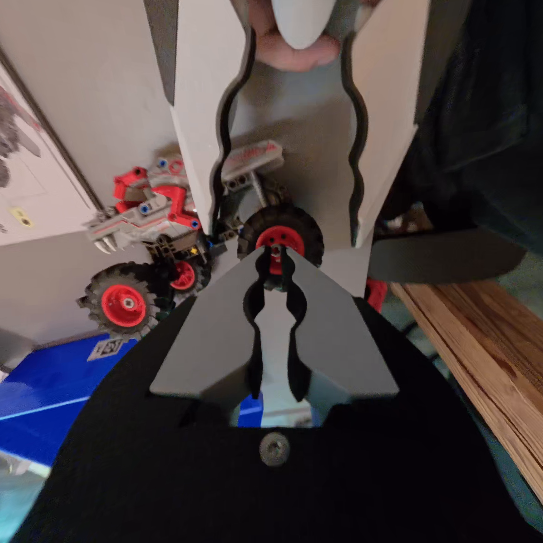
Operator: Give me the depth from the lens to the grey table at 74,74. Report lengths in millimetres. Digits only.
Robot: 186
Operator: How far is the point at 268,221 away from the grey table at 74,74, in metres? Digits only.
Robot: 0.180
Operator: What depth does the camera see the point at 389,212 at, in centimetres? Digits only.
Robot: 36.2
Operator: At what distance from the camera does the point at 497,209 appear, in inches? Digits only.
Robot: 9.9
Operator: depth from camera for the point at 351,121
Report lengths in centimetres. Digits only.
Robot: 21.4
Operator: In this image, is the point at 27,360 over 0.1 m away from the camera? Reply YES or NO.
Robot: YES.
